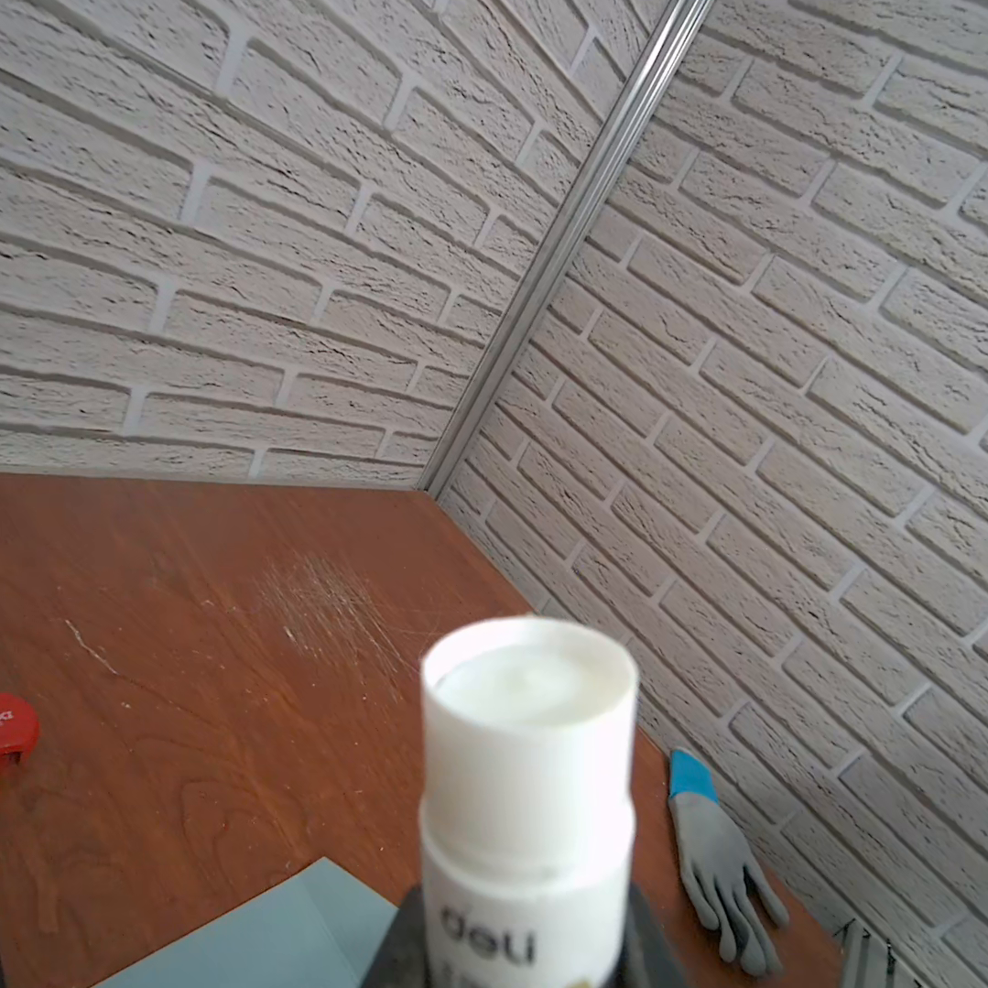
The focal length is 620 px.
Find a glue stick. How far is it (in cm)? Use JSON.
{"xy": [527, 843], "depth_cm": 6.4}
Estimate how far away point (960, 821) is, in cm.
61.1
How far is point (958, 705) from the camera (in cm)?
60.4
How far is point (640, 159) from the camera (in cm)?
74.4
